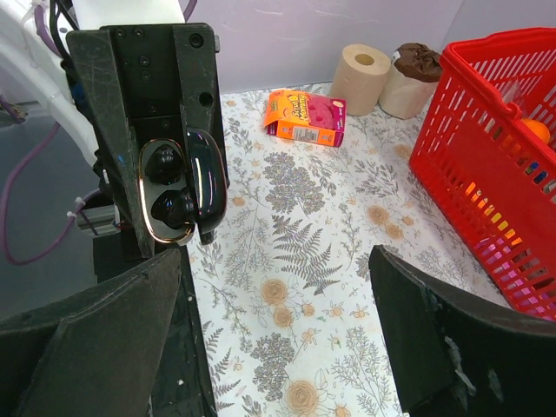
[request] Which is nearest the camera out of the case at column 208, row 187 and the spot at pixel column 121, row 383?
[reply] the spot at pixel column 121, row 383
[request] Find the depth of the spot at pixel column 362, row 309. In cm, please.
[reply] 51.3 cm
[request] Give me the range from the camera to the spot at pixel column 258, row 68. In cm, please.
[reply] 79.2 cm
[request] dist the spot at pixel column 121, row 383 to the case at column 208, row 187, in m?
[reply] 0.084 m
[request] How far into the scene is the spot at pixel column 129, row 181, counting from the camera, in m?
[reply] 0.172 m
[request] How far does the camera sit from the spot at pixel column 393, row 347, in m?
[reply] 0.119 m
